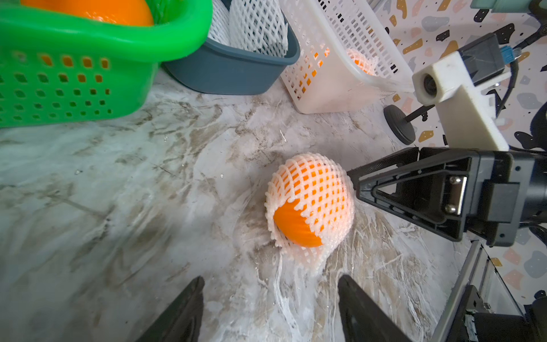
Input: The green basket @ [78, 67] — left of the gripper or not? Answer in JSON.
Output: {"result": true}
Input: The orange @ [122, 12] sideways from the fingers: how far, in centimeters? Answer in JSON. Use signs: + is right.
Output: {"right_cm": -8.7}
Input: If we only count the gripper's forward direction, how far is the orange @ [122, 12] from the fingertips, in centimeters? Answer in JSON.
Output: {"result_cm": 7.9}
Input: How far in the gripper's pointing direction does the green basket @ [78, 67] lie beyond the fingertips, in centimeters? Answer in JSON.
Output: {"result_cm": 4.6}
